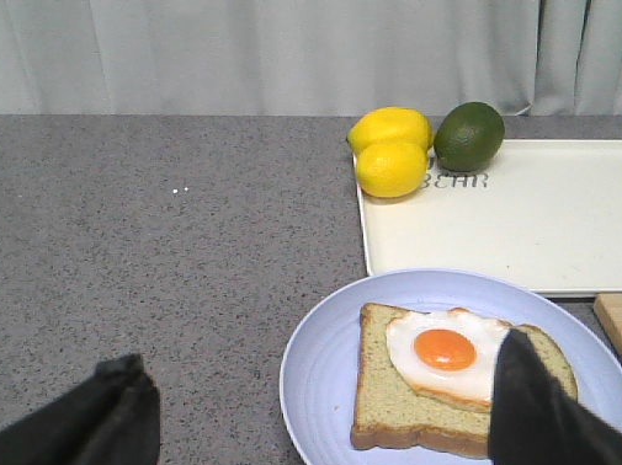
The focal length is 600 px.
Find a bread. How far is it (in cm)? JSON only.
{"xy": [393, 417], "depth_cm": 37.2}
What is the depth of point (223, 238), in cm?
55.5
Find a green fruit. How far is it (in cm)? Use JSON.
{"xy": [469, 134], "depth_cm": 61.5}
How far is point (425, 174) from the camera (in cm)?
60.5
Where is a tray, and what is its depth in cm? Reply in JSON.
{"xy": [565, 218], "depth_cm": 58.7}
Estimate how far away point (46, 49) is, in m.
0.693
